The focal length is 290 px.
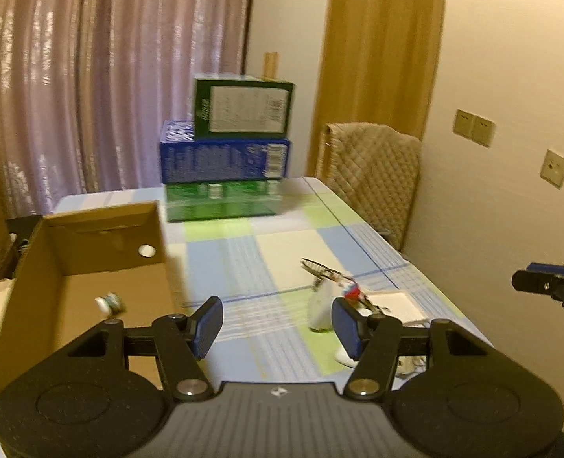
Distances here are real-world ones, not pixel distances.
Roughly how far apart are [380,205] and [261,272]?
25.49 inches

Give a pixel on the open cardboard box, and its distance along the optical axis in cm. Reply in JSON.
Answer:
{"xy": [89, 253], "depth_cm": 43.5}

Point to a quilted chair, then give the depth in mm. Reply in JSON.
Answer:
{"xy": [372, 166], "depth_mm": 939}

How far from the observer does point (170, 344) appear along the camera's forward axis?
79 mm

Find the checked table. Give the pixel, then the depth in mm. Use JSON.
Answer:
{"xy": [231, 256], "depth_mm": 562}

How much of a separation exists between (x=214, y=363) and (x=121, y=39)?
4.952ft

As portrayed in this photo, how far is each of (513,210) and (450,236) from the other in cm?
29.9

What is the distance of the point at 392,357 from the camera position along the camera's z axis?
7.2 cm

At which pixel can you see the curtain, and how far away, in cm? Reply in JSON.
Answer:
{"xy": [89, 80], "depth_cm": 105.4}

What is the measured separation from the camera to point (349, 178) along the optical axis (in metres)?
0.92

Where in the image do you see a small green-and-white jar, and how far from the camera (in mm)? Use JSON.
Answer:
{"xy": [108, 302], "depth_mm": 390}

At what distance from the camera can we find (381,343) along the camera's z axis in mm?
81

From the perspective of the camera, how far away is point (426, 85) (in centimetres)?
92.1

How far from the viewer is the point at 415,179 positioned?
1034mm

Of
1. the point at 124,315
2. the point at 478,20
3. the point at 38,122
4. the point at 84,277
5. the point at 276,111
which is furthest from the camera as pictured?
the point at 38,122

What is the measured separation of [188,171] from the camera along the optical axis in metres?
0.58

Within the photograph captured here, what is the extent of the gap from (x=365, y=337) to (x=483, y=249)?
39.93 inches

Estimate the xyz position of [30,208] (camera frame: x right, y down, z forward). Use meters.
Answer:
(-1.533, -0.131, 1.301)

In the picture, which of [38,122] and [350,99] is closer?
[350,99]

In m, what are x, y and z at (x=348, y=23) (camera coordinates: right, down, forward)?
(0.199, -0.614, 0.704)

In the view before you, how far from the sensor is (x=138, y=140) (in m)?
1.42

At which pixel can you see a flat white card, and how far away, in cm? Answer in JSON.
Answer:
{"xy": [393, 306], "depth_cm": 46.1}

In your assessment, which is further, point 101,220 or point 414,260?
point 414,260
